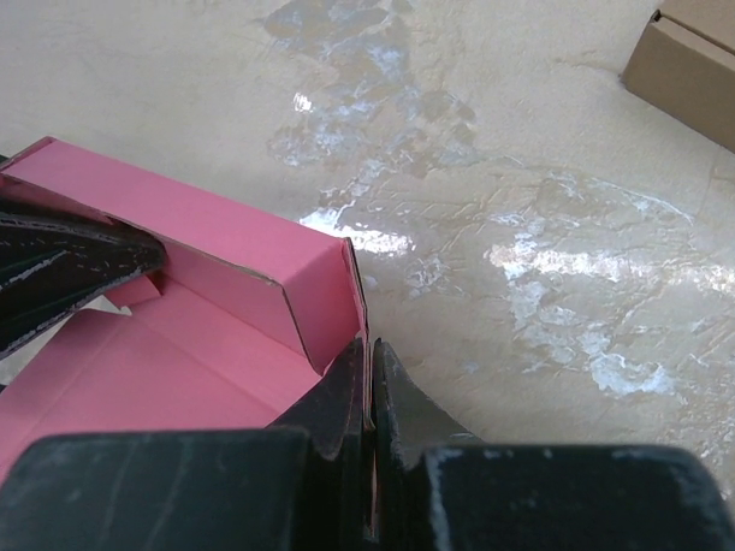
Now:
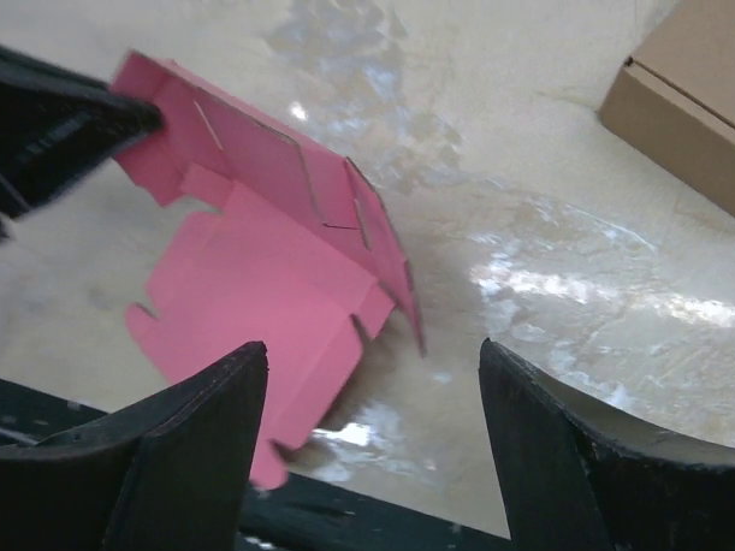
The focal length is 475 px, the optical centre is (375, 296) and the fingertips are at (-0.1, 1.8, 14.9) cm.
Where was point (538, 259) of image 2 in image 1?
[564, 237]
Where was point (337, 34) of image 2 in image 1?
[337, 12]
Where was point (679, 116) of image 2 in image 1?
[716, 72]
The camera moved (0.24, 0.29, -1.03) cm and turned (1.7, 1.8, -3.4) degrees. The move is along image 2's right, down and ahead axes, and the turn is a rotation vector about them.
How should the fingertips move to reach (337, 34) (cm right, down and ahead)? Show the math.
In image 1: (337, 12)
Lens distortion: small
Corrected for the turn = (337, 12) rotated by (-1.7, -1.8, 3.4) degrees = (339, 28)
Disparity in y = 28 − 34 = -6 px, too small to triangulate
Depth by eye ≈ 30.1 cm
Right of the camera ≈ -2.4 cm
Down from the camera ≈ -16.8 cm
Offset = (right, down, depth) − fingertips = (-2.4, -16.8, 30.1) − (-0.1, 1.8, 14.9) = (-2.3, -18.6, 15.2) cm
If I closed now, would that point be between the fingertips? no
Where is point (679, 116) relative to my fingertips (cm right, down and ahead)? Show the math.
In image 1: (716, 72)
Lens distortion: small
Corrected for the turn = (716, 72) rotated by (-1.7, -1.8, 3.4) degrees = (702, 113)
Disparity in x = 702 − 679 = 23 px
Pixels from centre = 702 − 375 = 327 px
Depth = (focal length × move right − pixels from centre × move ahead) / disparity = (475 × 0.24 − 327 × (-1.03)) / 23 = (114 − (-336.81)) / 23 = 450.81 / 23 = 19.6 cm
Right of the camera ≈ 12.7 cm
Down from the camera ≈ -7.5 cm
Offset = (right, down, depth) − fingertips = (12.7, -7.5, 19.6) − (-0.1, 1.8, 14.9) = (12.8, -9.3, 4.7) cm
If I closed now, would that point be between the fingertips? no
